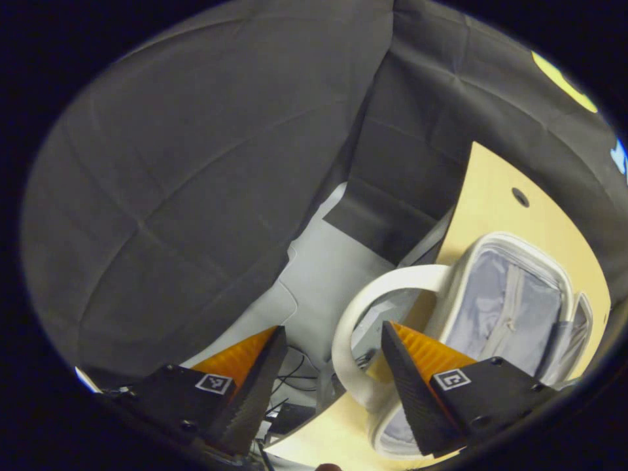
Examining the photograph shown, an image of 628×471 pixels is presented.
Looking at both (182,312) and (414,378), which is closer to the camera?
(414,378)

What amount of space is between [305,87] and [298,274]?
3.232ft

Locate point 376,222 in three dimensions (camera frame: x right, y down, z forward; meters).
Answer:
(0.376, -0.093, 1.221)

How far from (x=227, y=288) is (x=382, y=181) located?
90.0 centimetres

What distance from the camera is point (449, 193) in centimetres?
78.2

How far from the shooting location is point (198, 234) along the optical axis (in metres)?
0.474

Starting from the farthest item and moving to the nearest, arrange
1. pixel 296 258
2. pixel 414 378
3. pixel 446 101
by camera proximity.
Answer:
1. pixel 296 258
2. pixel 446 101
3. pixel 414 378

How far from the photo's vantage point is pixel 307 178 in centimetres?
72.9

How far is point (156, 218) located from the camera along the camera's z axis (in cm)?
34.0

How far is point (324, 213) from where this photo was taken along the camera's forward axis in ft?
4.234

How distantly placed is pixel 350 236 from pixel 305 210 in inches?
17.85

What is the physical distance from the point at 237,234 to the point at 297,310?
63.7 cm

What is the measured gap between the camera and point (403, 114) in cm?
66.4

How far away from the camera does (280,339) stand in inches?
5.07

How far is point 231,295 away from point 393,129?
1.027 meters

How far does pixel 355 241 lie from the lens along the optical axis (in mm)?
1209

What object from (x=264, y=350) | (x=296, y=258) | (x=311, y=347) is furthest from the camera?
(x=296, y=258)

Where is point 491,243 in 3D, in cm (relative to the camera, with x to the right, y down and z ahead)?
(19.9, 0.9, 17.3)

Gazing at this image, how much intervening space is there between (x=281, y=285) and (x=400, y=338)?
3.384 ft

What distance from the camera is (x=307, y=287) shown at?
109.6 cm

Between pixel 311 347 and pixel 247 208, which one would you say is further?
pixel 311 347

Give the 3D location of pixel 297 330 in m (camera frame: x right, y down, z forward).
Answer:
(-0.091, 0.552, 0.979)

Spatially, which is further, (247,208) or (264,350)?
(247,208)
